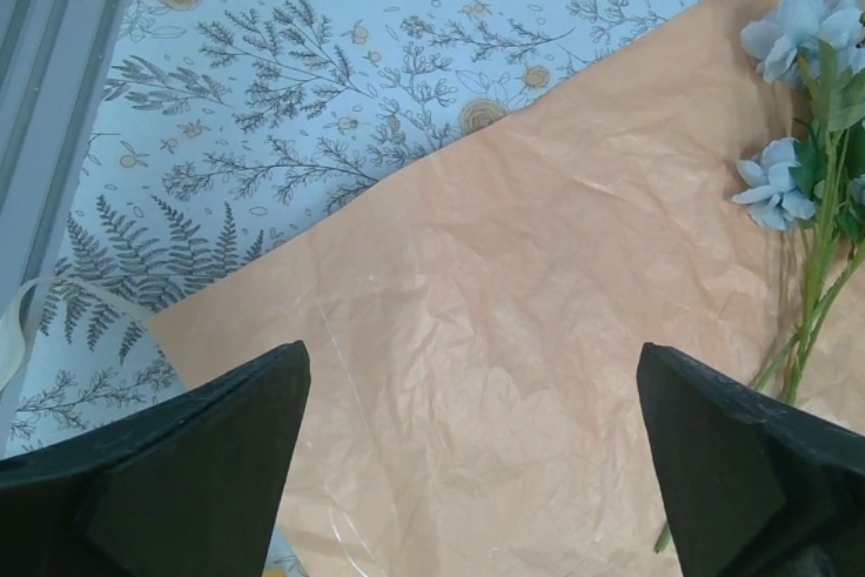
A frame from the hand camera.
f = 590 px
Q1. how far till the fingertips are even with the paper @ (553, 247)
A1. Something like 0.194 metres.

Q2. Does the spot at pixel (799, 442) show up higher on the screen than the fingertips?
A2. No.

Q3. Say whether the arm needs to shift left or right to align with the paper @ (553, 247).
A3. Hmm, right.

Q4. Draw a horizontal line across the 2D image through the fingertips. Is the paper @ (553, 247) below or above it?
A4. In the 2D image, the paper @ (553, 247) is above the fingertips.

